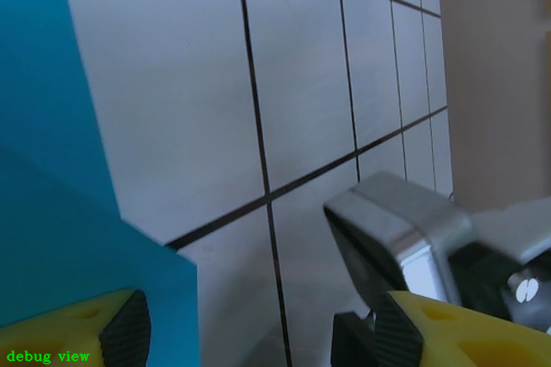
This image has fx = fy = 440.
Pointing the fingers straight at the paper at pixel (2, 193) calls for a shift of 0.05 m to the left and 0.03 m up.
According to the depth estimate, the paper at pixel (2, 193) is 0.09 m from the camera.
